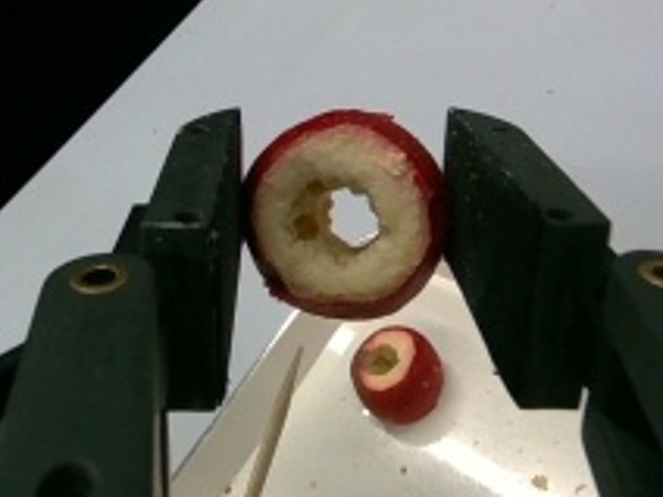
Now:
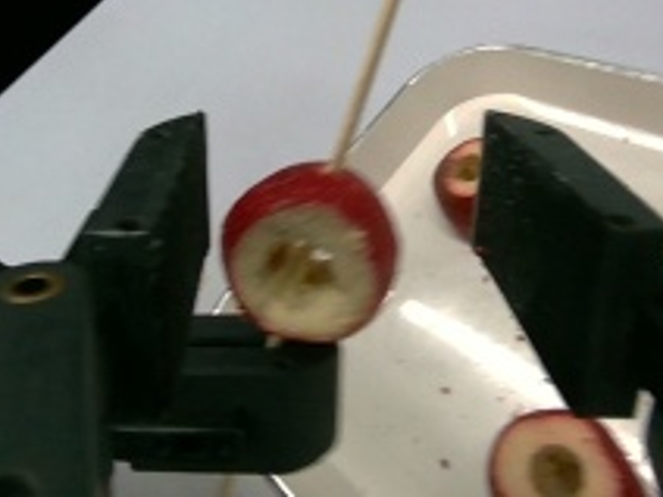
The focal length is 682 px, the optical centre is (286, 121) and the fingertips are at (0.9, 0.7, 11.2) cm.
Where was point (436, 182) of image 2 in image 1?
[352, 373]
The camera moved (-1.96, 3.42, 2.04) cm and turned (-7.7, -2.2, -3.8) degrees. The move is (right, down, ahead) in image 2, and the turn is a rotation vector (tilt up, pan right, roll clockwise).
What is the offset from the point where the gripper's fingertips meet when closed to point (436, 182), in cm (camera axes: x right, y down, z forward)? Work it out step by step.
Match in image 1: (352, 373)
Lens distortion: small
With the camera's turn undone = (352, 373) rotated by (7.7, 2.2, 3.8) degrees = (362, 278)
Shift in y = 278 - 182 = 96 px
Pixels from centre = 278 - 121 = 157 px
Depth = (focal length × move down - pixels from centre × move ahead) / shift = (682 × 3.42 - 157 × 2.04) / 96 = (2332.44 - 320.28) / 96 = 2012.16 / 96 = 21.0 cm
Right of the camera = (x - centre x) × depth / focal length = (436 - 286) × 21.0 / 682 = 4.6 cm
Down from the camera = (y - centre y) × depth / focal length = (182 - 121) × 21.0 / 682 = 1.9 cm
From the fingertips = (right, down, depth) - fingertips = (4.6, 1.9, 21.0) - (0.9, 0.7, 11.2) = (3.7, 1.2, 9.8) cm
Between the fingers? no
